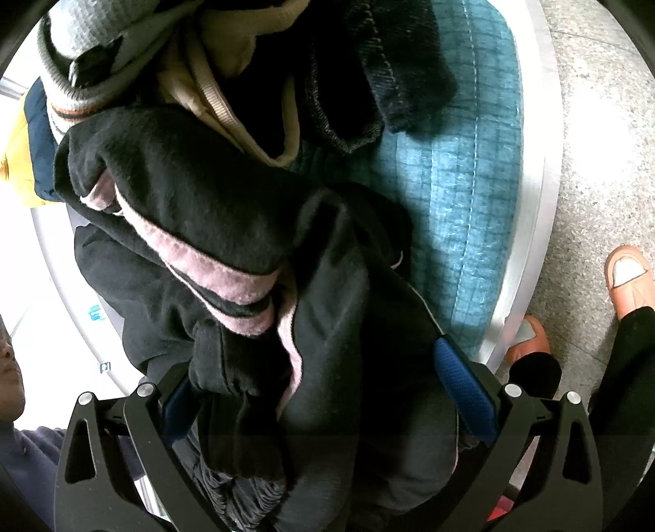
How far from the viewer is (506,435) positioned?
0.148 ft

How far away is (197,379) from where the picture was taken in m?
0.072

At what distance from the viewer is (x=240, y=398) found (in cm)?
7.3

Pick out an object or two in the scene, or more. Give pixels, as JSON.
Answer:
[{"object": "teal cover", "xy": [458, 196]}, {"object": "cream garment", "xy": [229, 69]}, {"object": "grey striped knit", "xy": [90, 52]}]

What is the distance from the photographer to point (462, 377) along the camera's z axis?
0.074 metres

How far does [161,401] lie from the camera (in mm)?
61

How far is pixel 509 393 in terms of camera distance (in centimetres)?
6.0

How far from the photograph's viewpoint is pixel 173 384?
0.069 metres

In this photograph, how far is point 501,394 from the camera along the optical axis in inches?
2.41
